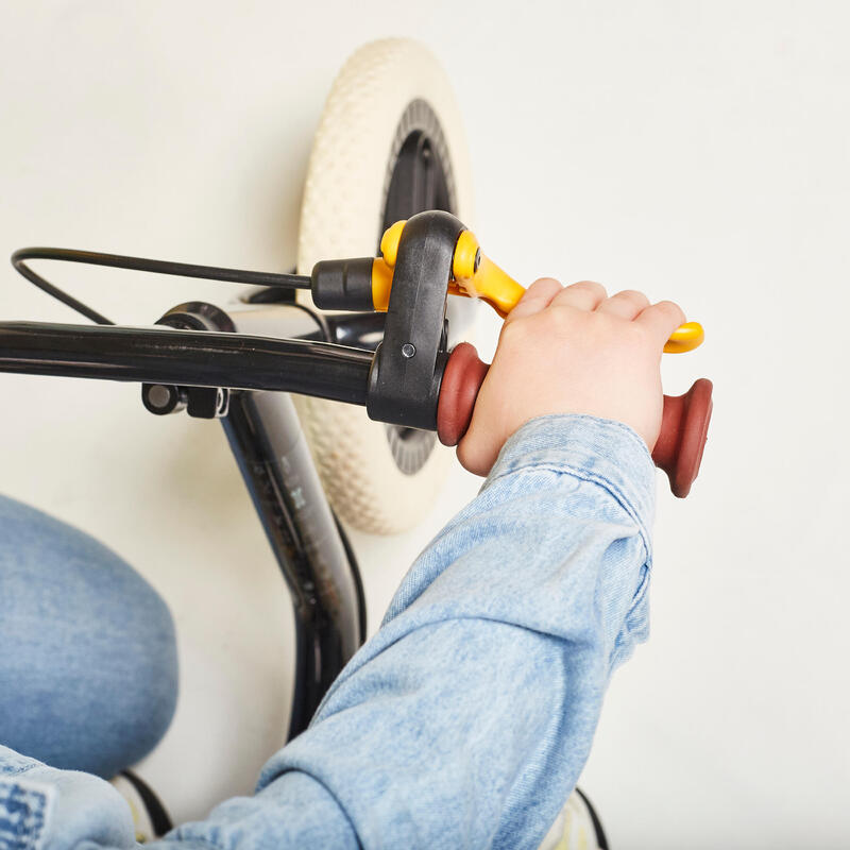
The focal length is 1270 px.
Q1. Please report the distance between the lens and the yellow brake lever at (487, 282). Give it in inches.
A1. 18.1in.

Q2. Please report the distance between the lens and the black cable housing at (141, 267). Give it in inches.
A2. 19.3in.

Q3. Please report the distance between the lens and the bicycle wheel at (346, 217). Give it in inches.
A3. 24.8in.

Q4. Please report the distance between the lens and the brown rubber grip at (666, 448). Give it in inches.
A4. 17.1in.

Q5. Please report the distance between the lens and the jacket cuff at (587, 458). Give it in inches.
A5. 16.0in.

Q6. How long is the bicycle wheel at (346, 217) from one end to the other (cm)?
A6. 26.5cm.

